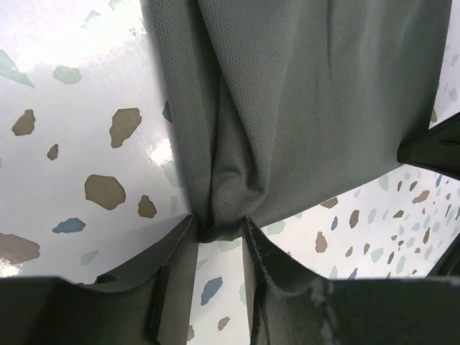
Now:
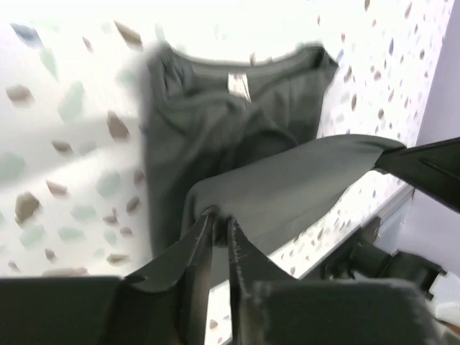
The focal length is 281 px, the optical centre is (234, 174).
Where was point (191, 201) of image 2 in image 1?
moved
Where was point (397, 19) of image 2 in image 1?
out of view
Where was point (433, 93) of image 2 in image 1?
out of view
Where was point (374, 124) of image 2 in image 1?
out of view
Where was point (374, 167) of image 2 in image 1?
moved
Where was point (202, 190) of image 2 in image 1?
moved
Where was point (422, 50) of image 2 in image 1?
out of view
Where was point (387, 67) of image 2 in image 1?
out of view
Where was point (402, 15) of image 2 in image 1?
out of view
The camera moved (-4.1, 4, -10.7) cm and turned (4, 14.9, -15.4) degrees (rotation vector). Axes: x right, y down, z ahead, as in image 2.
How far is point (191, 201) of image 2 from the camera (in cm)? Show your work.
In image 1: it moved, so can't triangulate
Estimated depth ≈ 16.7 cm
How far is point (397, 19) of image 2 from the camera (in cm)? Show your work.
In image 1: out of view, so can't triangulate
Estimated depth ≈ 37.6 cm
